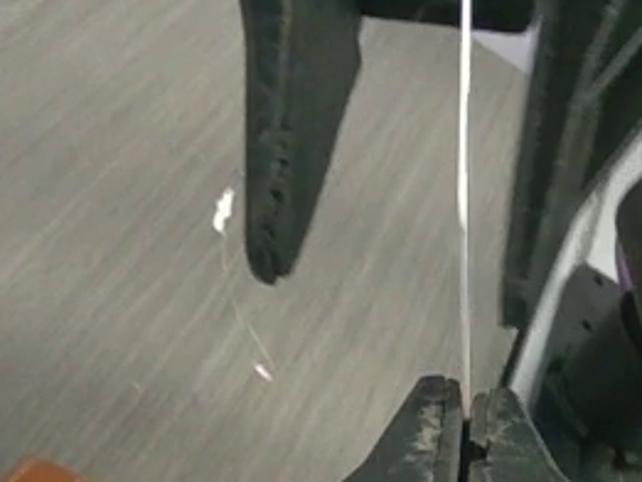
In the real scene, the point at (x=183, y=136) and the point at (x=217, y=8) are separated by 0.12 meters, point to point.
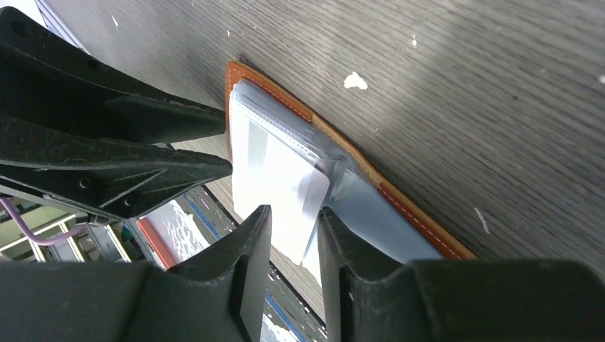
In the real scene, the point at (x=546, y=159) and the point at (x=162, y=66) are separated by 0.26 meters, point to point.
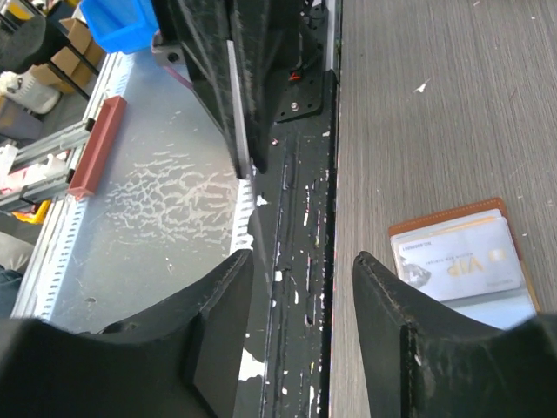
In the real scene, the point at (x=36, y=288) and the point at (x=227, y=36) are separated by 0.66 meters, point to point.
